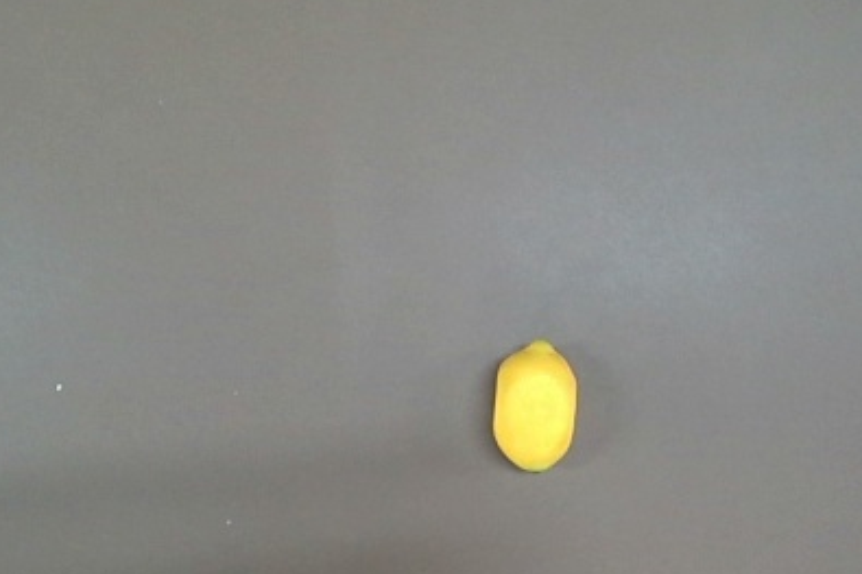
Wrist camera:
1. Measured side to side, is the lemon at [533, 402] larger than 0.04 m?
yes
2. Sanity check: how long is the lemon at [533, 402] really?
around 0.087 m
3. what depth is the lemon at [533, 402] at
around 0.569 m
